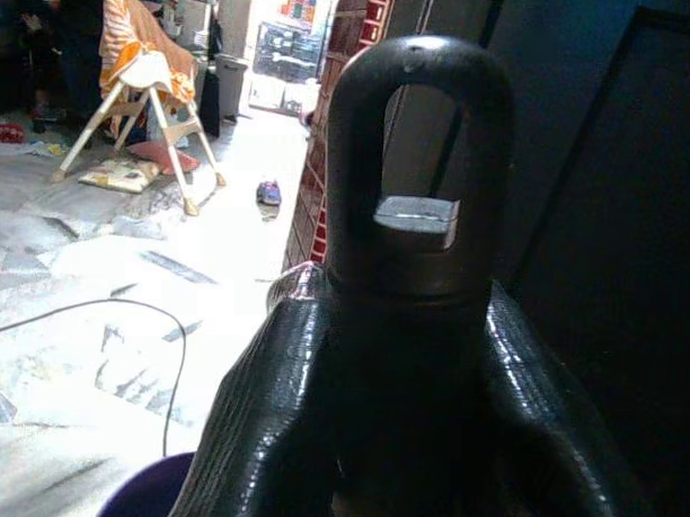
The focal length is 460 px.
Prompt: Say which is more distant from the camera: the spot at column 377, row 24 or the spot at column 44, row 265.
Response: the spot at column 44, row 265

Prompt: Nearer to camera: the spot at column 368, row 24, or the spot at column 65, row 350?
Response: the spot at column 368, row 24

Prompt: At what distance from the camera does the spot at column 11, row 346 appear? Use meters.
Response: 1.120 meters

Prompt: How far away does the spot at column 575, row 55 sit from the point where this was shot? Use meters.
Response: 0.454 meters

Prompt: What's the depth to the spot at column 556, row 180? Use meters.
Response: 0.497 meters

